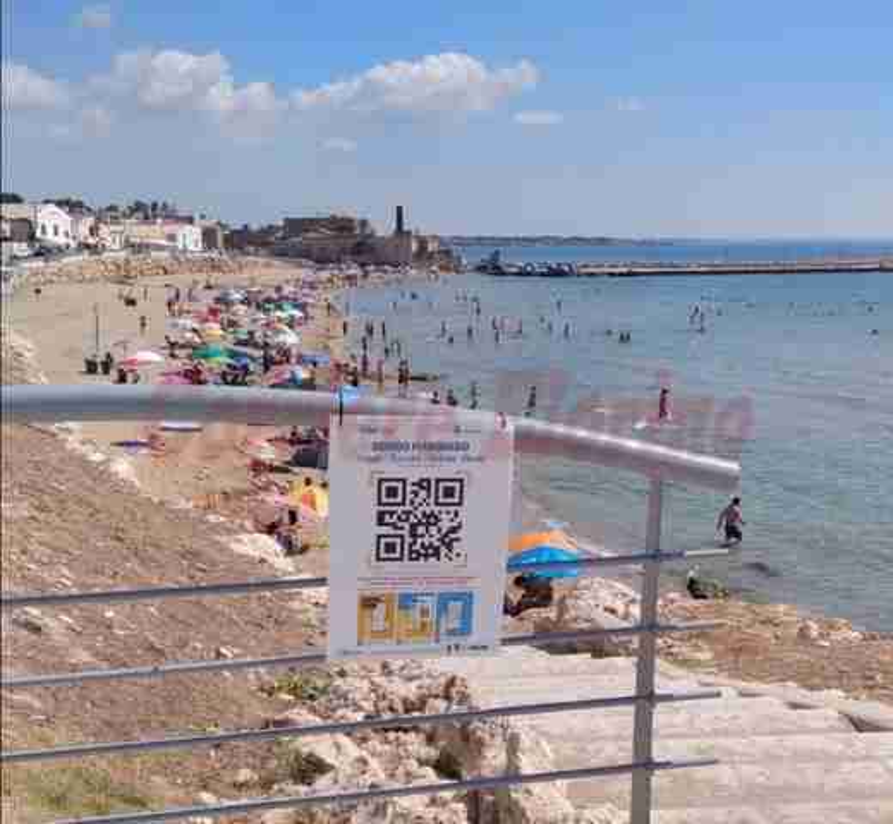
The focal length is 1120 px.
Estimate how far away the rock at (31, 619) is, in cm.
641.0
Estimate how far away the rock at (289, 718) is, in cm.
561.7
